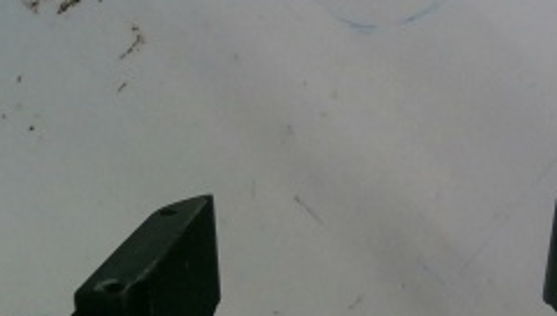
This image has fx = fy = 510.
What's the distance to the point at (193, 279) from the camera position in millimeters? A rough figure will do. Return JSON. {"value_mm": 89}
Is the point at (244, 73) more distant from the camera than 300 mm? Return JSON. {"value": false}
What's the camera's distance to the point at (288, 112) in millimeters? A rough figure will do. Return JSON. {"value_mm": 198}
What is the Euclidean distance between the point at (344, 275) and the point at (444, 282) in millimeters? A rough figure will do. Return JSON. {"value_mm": 37}
